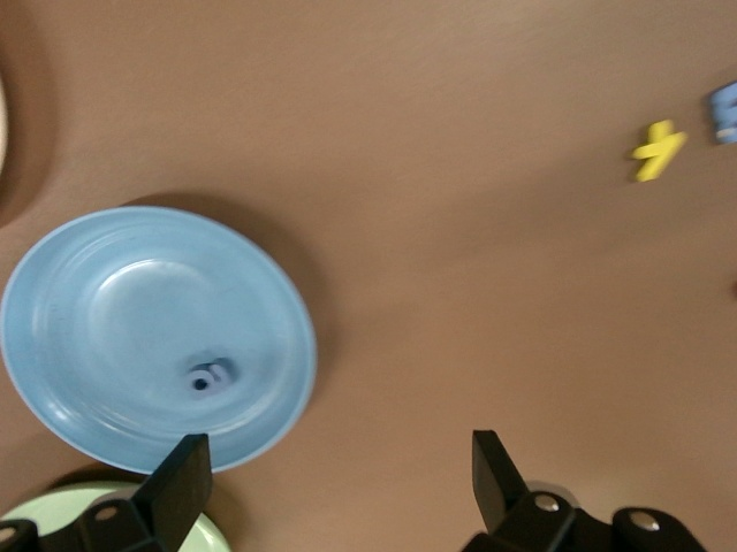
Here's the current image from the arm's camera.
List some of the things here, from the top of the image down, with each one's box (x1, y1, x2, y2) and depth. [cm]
1. blue plate: [0, 207, 316, 473], 30.4 cm
2. light green plate: [1, 482, 230, 552], 33.8 cm

